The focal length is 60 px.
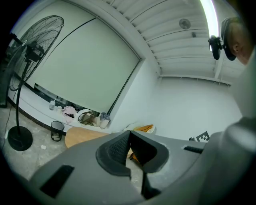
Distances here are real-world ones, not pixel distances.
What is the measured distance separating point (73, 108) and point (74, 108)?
196 millimetres

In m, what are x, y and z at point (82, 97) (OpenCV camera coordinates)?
(-0.909, -0.074, 1.014)

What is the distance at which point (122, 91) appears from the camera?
1.529 metres

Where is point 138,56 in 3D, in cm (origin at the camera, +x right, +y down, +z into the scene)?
(30.9, -135.4, 156.0)

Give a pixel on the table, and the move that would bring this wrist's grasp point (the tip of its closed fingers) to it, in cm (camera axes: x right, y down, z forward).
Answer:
[78, 135], offset (-61.1, 35.2, 43.2)

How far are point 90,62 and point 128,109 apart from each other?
4.250 ft

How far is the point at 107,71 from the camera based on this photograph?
3.894 ft

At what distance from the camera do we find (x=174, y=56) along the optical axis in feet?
3.951

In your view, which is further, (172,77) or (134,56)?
(172,77)

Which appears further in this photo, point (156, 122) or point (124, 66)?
point (156, 122)

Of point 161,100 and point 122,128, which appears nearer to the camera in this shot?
point 122,128

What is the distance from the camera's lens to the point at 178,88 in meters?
1.540

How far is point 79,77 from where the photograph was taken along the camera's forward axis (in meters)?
0.880

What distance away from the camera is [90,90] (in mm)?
1088

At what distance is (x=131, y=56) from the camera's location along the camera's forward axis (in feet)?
4.740

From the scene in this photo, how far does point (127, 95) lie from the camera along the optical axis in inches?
54.60

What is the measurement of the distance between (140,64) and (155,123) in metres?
1.738

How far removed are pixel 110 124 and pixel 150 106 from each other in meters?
1.357
